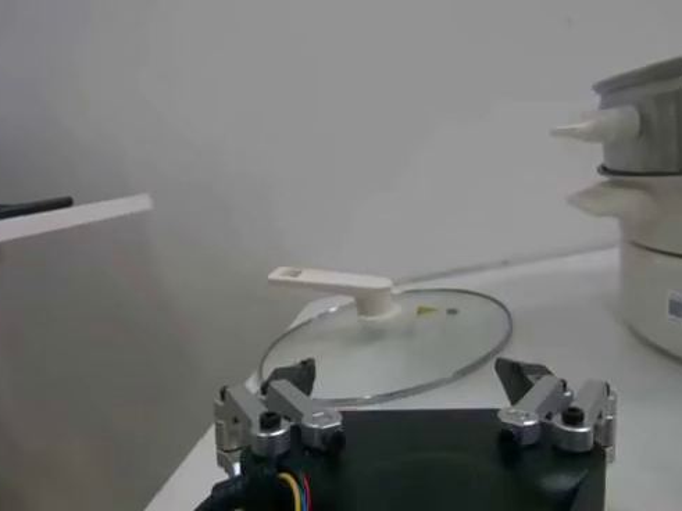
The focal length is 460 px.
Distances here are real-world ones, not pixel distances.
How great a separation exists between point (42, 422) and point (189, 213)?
1.922 feet

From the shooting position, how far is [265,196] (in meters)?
0.773

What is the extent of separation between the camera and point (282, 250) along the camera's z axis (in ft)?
2.590

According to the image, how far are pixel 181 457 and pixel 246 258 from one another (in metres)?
0.451

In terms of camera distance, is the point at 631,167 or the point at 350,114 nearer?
the point at 631,167

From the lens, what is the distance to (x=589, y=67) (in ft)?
2.043

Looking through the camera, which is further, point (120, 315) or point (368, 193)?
point (120, 315)

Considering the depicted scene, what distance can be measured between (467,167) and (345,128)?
0.652ft

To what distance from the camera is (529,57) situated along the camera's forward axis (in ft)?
2.092

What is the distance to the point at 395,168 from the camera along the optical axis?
716 millimetres

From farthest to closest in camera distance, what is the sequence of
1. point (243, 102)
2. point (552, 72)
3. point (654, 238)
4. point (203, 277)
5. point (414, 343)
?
point (203, 277) → point (243, 102) → point (552, 72) → point (414, 343) → point (654, 238)

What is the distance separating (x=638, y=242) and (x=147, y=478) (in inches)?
39.90

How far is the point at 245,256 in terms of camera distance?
807mm

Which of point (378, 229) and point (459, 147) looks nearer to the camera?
point (459, 147)

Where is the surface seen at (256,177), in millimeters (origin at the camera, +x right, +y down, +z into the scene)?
(-137, -129, 769)

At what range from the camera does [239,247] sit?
80.5cm

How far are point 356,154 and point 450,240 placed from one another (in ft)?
0.663

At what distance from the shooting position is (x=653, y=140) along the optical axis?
0.295 meters

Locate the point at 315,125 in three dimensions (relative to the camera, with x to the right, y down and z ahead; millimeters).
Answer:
(-38, -203, 728)

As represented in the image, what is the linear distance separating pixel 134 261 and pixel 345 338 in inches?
19.22

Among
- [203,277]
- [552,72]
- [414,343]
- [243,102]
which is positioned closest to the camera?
[414,343]

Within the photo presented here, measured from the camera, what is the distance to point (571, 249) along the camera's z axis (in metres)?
0.680

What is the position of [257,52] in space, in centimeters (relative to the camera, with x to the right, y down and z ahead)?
(-12.7, -31.3, 72.2)
